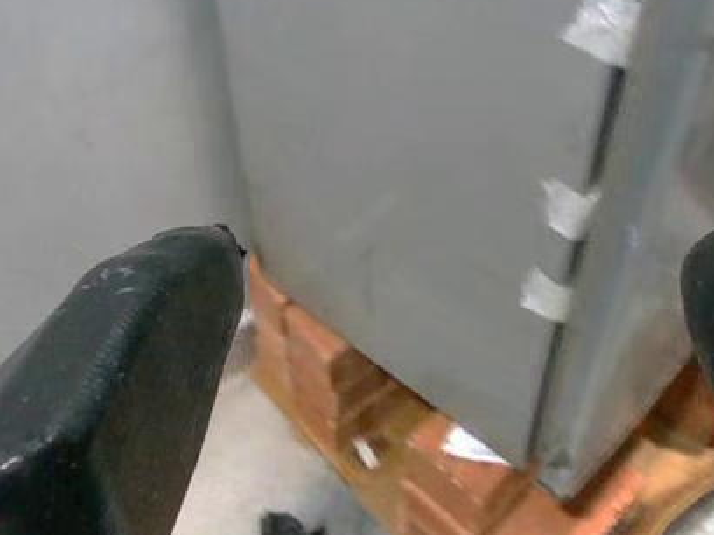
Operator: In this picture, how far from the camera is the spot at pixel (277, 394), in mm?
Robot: 963 millimetres
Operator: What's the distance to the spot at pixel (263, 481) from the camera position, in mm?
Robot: 889 millimetres
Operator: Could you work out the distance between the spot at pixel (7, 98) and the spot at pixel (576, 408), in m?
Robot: 0.548 metres
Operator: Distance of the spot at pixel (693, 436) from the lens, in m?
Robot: 0.880 metres
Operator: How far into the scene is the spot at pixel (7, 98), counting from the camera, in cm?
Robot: 64.3 centimetres
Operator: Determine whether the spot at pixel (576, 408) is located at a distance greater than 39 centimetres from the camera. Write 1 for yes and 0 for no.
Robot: 1
